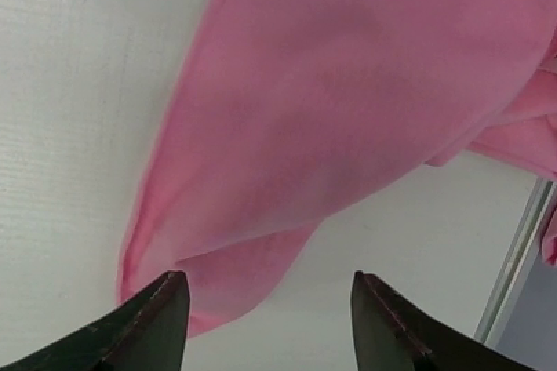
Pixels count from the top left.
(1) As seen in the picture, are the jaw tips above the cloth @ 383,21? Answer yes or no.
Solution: no
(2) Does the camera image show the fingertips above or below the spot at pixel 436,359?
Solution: above
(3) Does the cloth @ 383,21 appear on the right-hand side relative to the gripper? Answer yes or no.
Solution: yes
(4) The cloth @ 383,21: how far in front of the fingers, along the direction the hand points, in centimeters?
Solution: 9.5 centimeters
